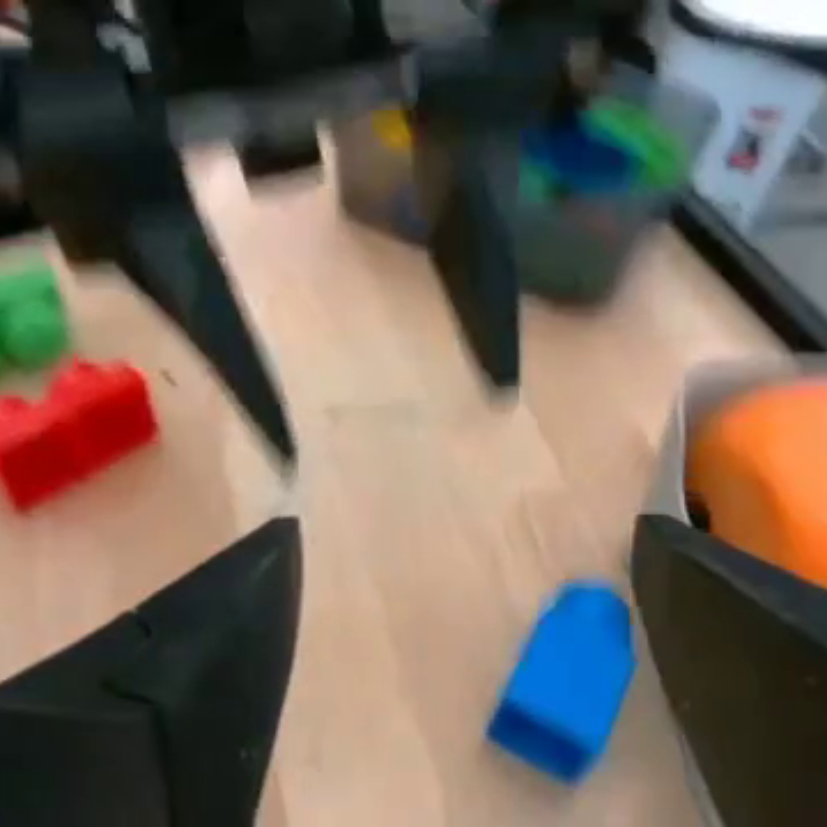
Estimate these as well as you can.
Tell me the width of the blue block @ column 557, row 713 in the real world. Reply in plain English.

Maybe 3.2 cm.

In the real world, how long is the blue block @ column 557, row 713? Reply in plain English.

6.0 cm end to end.

